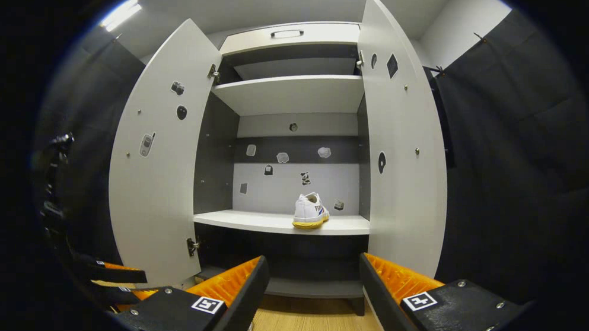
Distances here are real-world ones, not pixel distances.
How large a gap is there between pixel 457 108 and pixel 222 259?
57.29 inches

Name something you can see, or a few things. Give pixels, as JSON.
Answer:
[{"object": "cabinet", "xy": [286, 222]}]

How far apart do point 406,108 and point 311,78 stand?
0.352 meters

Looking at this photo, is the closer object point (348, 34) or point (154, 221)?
point (154, 221)

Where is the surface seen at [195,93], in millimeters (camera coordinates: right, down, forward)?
(-283, -228, 448)

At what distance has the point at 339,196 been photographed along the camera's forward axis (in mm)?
672

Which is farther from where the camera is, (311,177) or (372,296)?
(311,177)

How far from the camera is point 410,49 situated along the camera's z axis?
0.177 m

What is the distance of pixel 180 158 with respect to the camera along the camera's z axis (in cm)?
42.0

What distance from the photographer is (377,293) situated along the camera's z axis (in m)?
0.086

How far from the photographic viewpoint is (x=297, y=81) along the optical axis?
0.507 metres

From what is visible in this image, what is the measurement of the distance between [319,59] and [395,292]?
0.741 metres

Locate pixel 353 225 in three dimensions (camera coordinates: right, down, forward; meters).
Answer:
(0.147, 0.171, 0.440)

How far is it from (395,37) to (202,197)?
644mm

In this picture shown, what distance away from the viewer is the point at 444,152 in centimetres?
15.0

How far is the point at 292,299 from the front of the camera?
0.447 meters

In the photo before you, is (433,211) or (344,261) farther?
(344,261)

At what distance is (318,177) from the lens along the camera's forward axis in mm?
694
